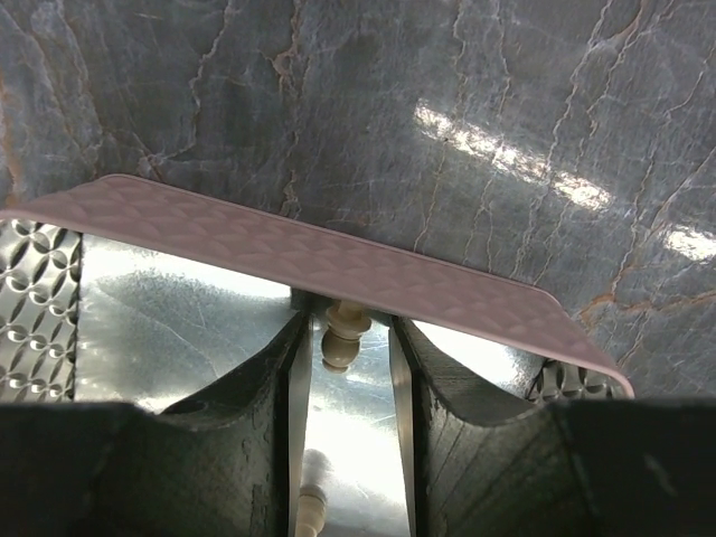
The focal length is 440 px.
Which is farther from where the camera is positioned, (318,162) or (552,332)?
(318,162)

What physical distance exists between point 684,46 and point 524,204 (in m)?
0.06

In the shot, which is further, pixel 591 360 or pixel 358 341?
pixel 358 341

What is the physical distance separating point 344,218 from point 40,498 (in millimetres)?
123

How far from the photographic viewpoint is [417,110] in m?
0.13

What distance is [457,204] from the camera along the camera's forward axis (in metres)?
0.14

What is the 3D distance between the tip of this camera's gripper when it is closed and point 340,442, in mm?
59

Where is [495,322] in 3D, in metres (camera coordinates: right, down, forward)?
(0.036, 0.014, 0.112)

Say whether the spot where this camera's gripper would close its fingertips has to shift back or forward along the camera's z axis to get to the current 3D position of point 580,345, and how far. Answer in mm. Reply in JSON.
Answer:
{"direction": "back", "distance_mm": 34}

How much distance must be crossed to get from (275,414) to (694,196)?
0.485 ft

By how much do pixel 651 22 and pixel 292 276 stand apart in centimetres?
12.5

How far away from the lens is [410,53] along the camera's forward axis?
129 mm

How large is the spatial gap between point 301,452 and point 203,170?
0.10 meters

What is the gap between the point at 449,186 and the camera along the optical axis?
143 millimetres

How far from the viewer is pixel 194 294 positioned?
6.06 inches

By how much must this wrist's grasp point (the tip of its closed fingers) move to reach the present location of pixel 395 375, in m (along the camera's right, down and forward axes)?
(0.016, 0.019, 0.002)

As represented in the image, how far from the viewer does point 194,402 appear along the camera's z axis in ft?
0.26

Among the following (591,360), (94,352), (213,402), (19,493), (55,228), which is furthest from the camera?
(94,352)

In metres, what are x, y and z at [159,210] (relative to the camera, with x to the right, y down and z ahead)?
(-0.054, -0.016, 0.119)

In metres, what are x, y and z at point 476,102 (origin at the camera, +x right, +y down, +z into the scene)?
(0.037, -0.051, 0.133)

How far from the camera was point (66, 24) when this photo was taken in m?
0.13

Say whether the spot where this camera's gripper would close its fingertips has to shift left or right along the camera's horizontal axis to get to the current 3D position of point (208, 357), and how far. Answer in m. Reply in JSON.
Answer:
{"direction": "left", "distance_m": 0.053}

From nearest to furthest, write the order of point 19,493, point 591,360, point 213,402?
point 19,493 < point 213,402 < point 591,360

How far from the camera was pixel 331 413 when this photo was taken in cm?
17.2

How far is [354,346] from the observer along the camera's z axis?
0.470 ft

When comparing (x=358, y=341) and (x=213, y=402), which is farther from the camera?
(x=358, y=341)

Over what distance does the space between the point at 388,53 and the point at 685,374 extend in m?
0.16
